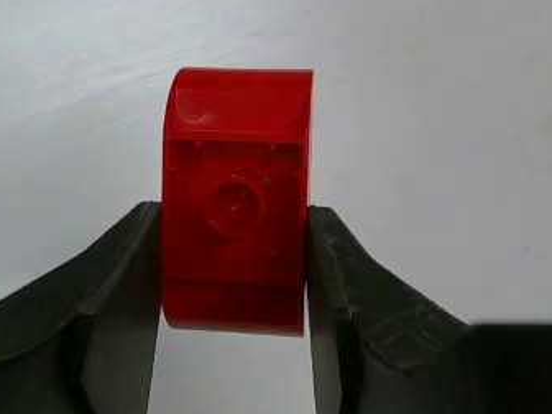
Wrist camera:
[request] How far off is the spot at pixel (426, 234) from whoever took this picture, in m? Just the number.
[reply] 0.426
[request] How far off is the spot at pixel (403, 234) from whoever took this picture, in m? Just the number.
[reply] 0.422
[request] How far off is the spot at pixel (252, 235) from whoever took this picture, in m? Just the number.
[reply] 0.141
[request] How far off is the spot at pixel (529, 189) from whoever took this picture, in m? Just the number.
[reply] 0.447
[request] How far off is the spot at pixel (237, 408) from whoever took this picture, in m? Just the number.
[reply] 0.398
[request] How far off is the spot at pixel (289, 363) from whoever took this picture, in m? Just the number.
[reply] 0.406
